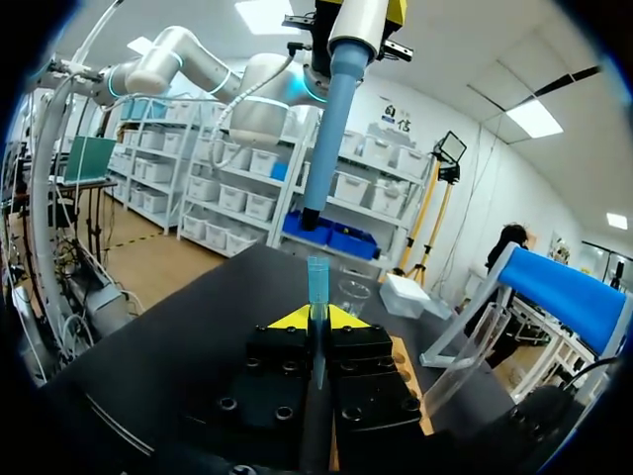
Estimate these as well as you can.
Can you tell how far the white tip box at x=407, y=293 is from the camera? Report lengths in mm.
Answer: Estimated at 478 millimeters.
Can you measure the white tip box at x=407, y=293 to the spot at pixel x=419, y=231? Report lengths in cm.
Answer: Approximately 198.8 centimeters.
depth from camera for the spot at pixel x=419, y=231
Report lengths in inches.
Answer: The camera is 87.8 inches from the spot at pixel x=419, y=231.
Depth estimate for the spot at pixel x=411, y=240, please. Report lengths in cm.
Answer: The spot at pixel x=411, y=240 sits about 167.0 centimeters away.
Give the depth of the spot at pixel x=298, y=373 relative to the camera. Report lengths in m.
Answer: Somewhere near 0.066 meters.
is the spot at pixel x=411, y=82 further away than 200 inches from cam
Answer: no
